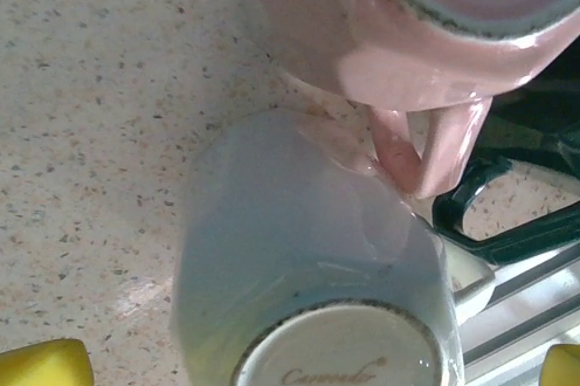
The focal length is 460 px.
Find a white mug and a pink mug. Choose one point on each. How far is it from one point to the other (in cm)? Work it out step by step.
White mug: pixel (308, 305), depth ≈ 8.6 cm
Pink mug: pixel (413, 1), depth ≈ 7.0 cm
Difference across the image ≈ 5.3 cm
Depth difference = 8.6 - 7.0 = 1.6 cm
Straight-line distance = sqrt(difference across the image^2 + depth difference^2) = sqrt(5.3^2 + 1.6^2) = 5.5 cm
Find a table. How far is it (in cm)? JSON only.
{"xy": [62, 95], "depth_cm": 16.9}
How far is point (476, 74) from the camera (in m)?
0.079
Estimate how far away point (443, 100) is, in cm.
9.3
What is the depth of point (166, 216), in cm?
19.1
